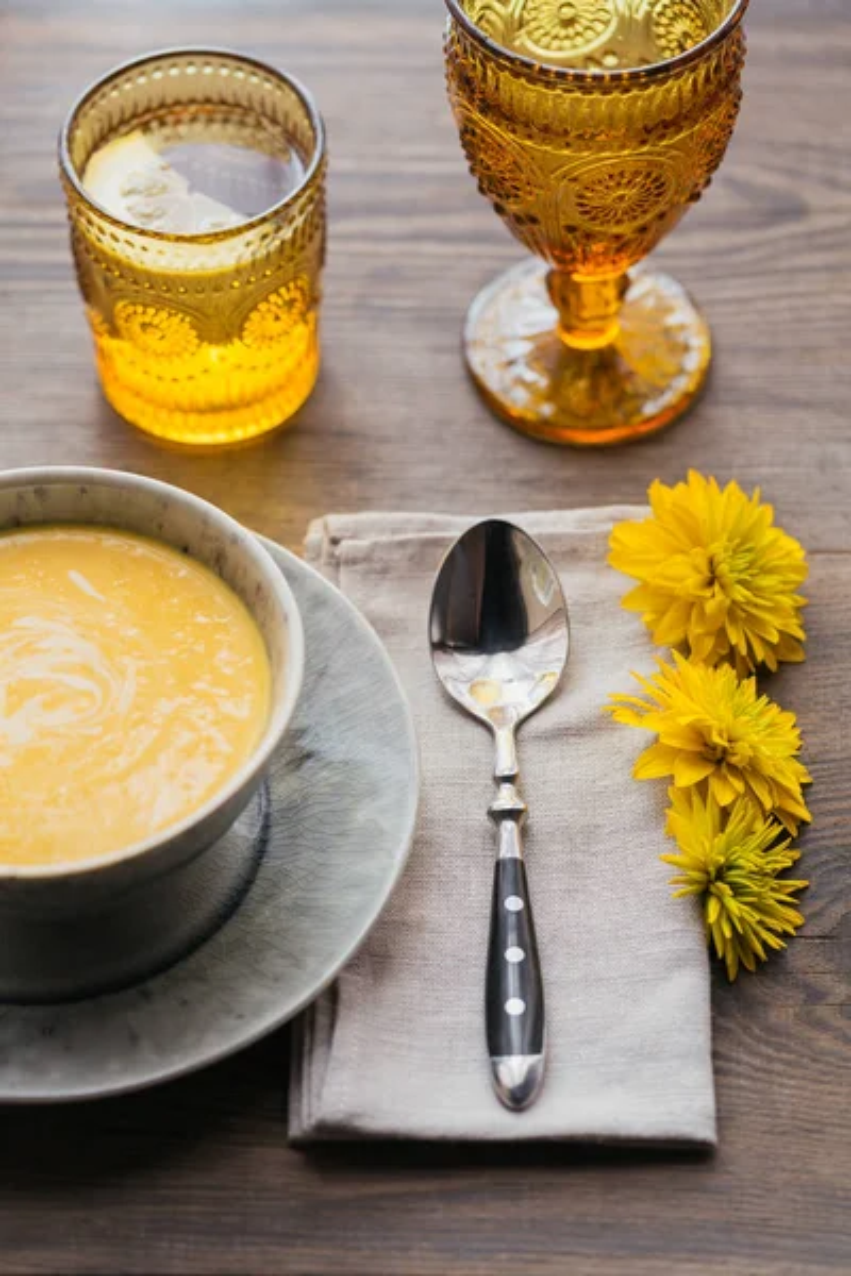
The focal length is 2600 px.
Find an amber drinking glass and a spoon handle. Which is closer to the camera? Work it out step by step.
Amber drinking glass: at (213, 279), depth ≈ 83.7 cm
Spoon handle: at (515, 966), depth ≈ 73.7 cm
Comparison: 73.7 < 83.7
Answer: spoon handle
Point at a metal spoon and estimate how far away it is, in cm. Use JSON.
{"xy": [503, 694], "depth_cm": 80.2}
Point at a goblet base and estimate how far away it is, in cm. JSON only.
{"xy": [586, 375], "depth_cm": 90.1}
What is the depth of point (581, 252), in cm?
85.1
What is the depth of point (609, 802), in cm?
78.0
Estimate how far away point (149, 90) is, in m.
0.873
